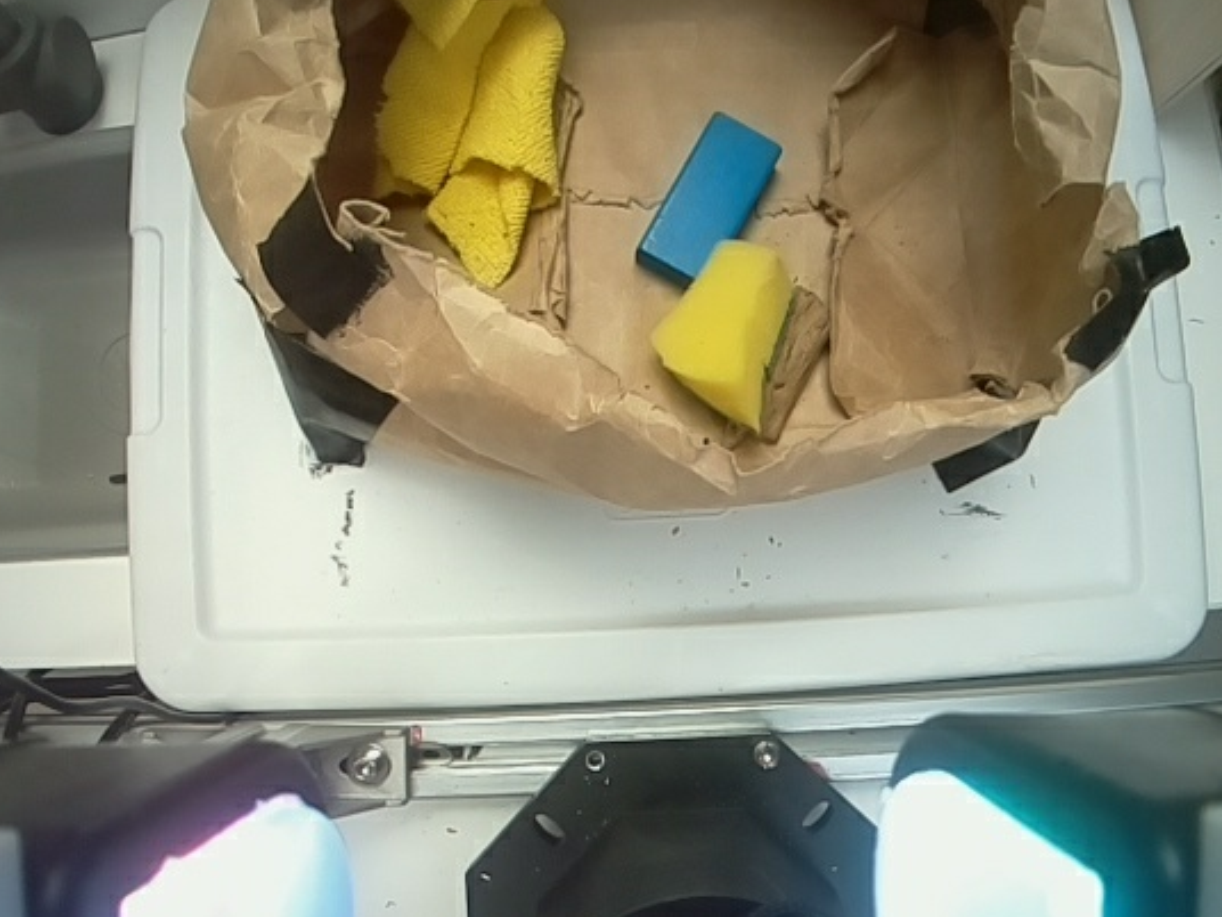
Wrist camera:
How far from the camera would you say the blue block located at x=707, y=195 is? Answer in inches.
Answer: 10.7 in
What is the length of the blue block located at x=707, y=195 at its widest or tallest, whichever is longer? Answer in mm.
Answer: 64 mm
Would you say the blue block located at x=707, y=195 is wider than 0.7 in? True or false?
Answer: True
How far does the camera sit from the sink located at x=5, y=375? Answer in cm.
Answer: 32.7 cm
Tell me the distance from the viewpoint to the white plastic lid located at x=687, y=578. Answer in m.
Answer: 0.279 m
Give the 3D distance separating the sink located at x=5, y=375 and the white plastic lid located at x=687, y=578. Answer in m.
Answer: 0.320 m
